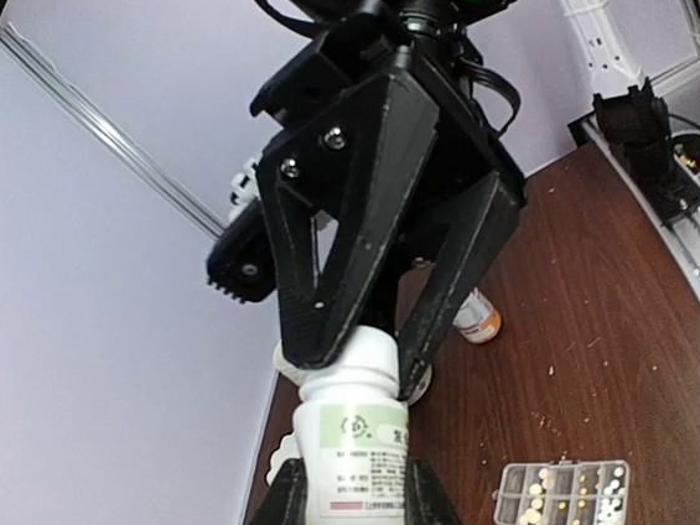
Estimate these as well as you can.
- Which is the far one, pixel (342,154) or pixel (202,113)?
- Pixel (202,113)
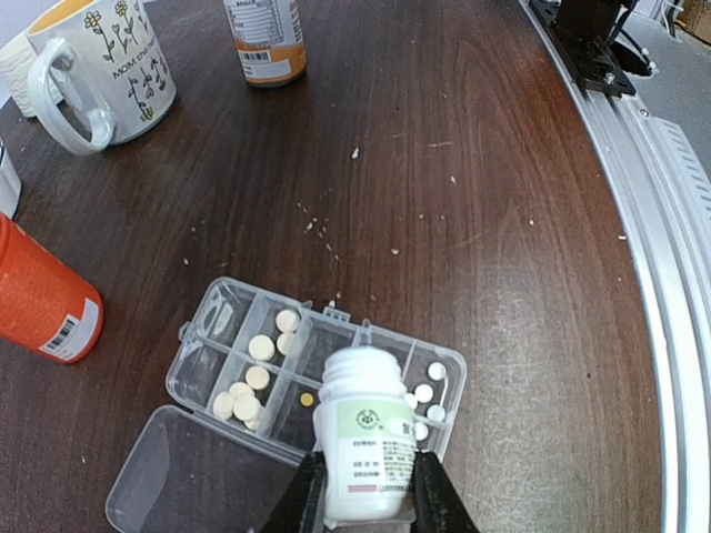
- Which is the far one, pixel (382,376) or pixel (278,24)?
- Pixel (278,24)
